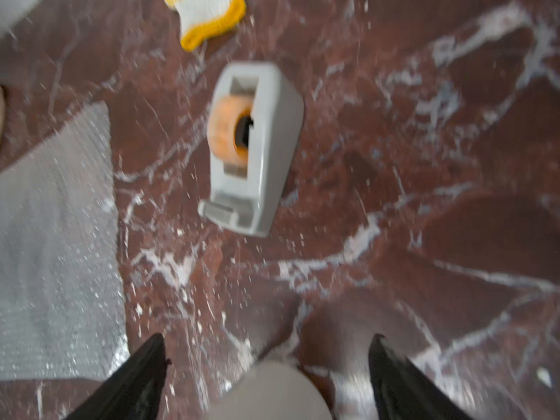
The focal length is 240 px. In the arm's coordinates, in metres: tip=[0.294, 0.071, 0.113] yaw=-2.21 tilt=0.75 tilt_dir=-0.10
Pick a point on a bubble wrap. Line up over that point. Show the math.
Bubble wrap: at (45, 327)
Spot straight below the gripper: (324, 297)
Error right in the picture ~ -0.381 m
Error up in the picture ~ -0.068 m
Picture right, in the arm's axes = (cos(yaw), sin(yaw)) = (cos(-2.21), sin(-2.21)) = (-0.597, -0.803)
Picture up, in the arm's axes = (-sin(yaw), cos(yaw)) = (0.803, -0.597)
Move = error right * picture right + error up * picture up = -0.381 * (-0.597, -0.803) + (-0.068) * (0.803, -0.597) = (0.173, 0.347) m
Goal = tip + move = (0.294, 0.071) + (0.173, 0.347) = (0.467, 0.418) m
Distance to move = sqrt(0.173**2 + 0.347**2) = 0.388 m
Lined up before moving (within 0.02 m)? 0.388 >= 0.02, so no
